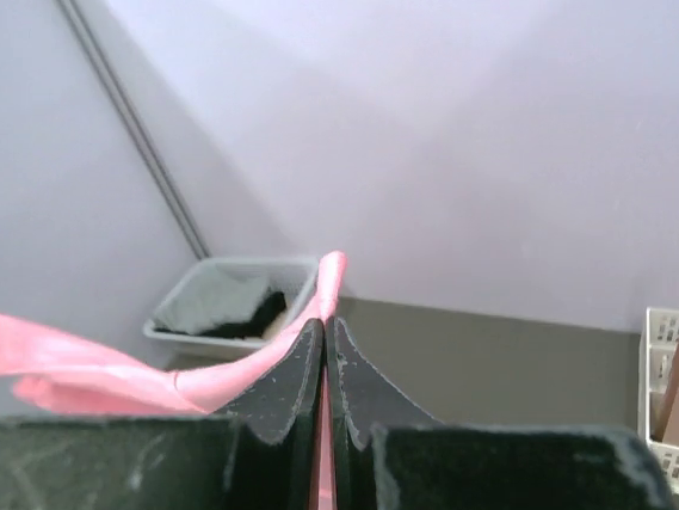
Operator: How far do you reckon point column 560, row 378 is from point column 467, row 253 in inches? Use a full sentence.
Robot: The distance of point column 560, row 378 from point column 467, row 253 is about 10.3 in.
Operator: What's the distance from my viewpoint to point column 291, row 249 in inches? Use a full sentence.
Robot: The distance from the camera to point column 291, row 249 is 41.7 in.
Operator: Given 20 in, is point column 560, row 378 nearer the camera than that? Return a boolean.
Robot: false
Operator: camera distance: point column 467, row 253 less than point column 176, row 215? Return a boolean.
Robot: true
Operator: Give me the range from the camera to point column 532, row 281. (Unit: inches) Use a full sentence.
Robot: The z-distance from the camera to point column 532, row 281 is 32.9 in.
Operator: So how far away from us is point column 32, row 30 in this picture in inches? Use a full sentence.
Robot: In this image, the depth of point column 32, row 30 is roughly 32.4 in.
Operator: Depth estimate for point column 461, row 363, please. (Unit: inches) Use a full sentence.
Robot: Judging by eye, point column 461, row 363 is 33.5 in from the camera.
Operator: Please estimate how far point column 291, row 249 lies from point column 532, row 281. (Unit: inches) Use a full sentence.
Robot: The distance of point column 291, row 249 from point column 532, row 281 is about 20.0 in.
